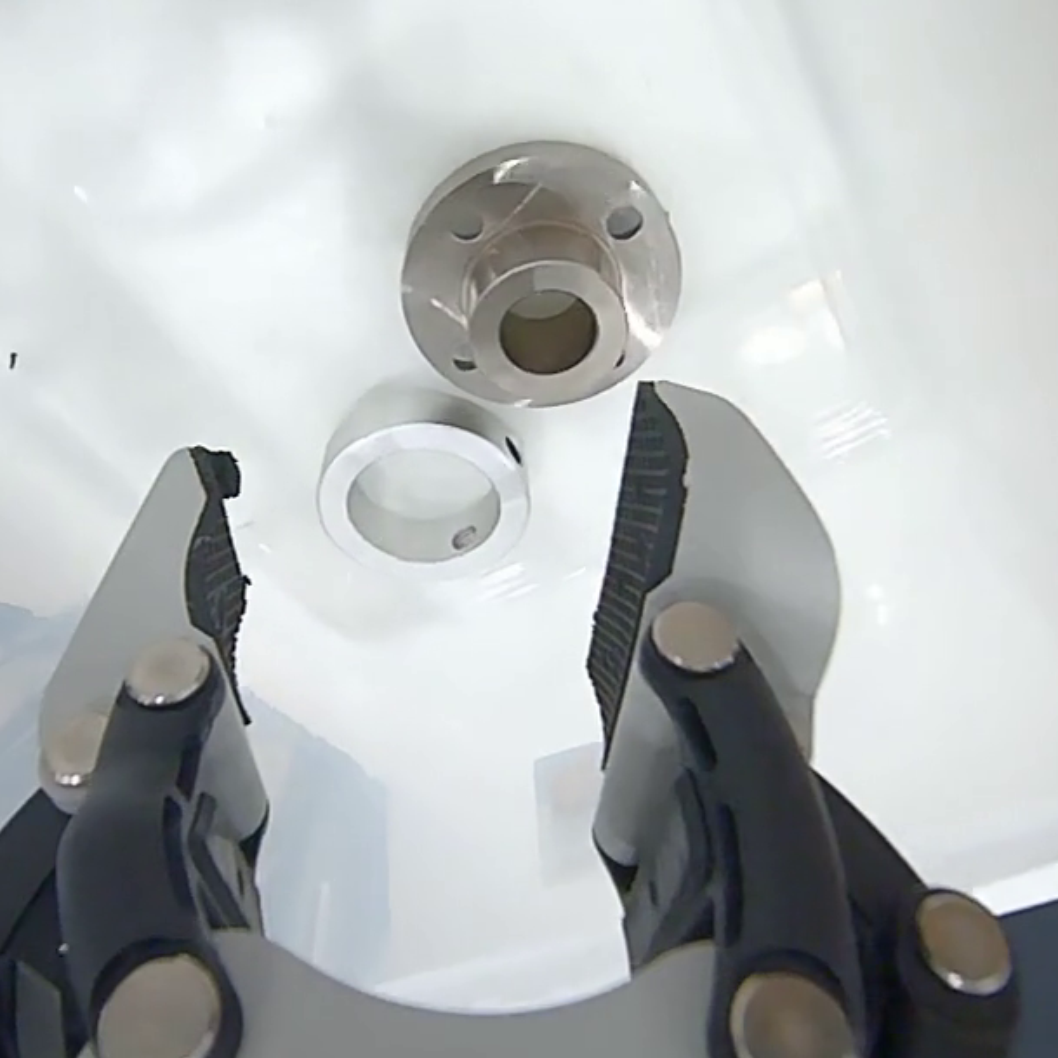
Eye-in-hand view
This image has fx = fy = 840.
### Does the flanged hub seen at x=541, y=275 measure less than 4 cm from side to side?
no

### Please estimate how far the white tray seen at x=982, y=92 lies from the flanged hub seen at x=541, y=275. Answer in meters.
Straight line: 0.090 m.

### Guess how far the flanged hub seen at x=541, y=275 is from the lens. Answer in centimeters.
Approximately 15.0 cm.

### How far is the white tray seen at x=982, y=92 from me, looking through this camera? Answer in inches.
Approximately 5.9 in.

